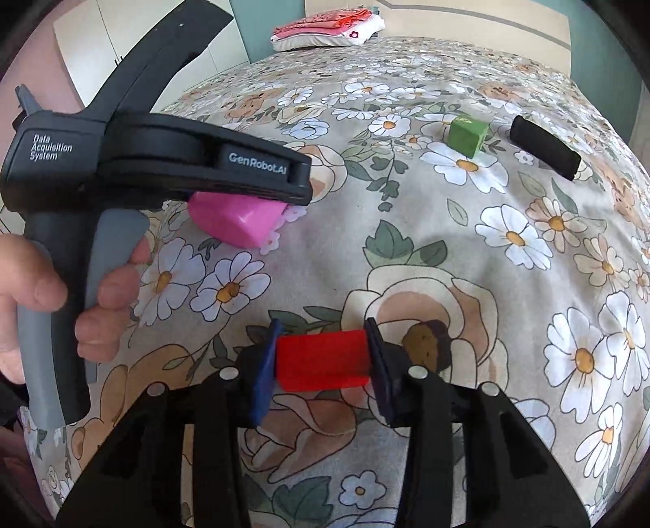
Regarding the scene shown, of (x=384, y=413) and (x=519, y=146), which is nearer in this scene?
(x=384, y=413)

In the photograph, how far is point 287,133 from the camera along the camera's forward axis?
24.7 centimetres

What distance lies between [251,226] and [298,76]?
0.593m

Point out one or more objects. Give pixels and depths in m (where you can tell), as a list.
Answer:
- red block [322,359]: 0.093 m
- pink container [240,221]: 0.137 m
- green cube [466,135]: 0.171 m
- bedspread [487,284]: 0.111 m
- black cylinder [544,146]

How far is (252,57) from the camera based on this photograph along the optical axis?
1.764 metres

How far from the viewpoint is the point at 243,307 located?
135 millimetres

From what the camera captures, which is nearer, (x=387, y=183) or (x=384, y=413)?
(x=384, y=413)

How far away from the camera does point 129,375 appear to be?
118 millimetres

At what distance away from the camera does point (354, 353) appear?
3.64 inches

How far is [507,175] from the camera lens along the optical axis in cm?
15.8

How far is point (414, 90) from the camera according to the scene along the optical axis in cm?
30.3

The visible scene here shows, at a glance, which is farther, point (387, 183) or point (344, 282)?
point (387, 183)

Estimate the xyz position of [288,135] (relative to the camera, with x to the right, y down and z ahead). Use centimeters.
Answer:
(-3.6, -14.2, 24.3)

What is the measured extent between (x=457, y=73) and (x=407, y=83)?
21.2 centimetres

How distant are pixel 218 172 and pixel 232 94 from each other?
2.221 feet

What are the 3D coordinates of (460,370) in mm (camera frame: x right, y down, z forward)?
(60, 45, 89)

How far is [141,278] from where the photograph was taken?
0.172 metres

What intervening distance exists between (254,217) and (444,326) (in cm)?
11.8
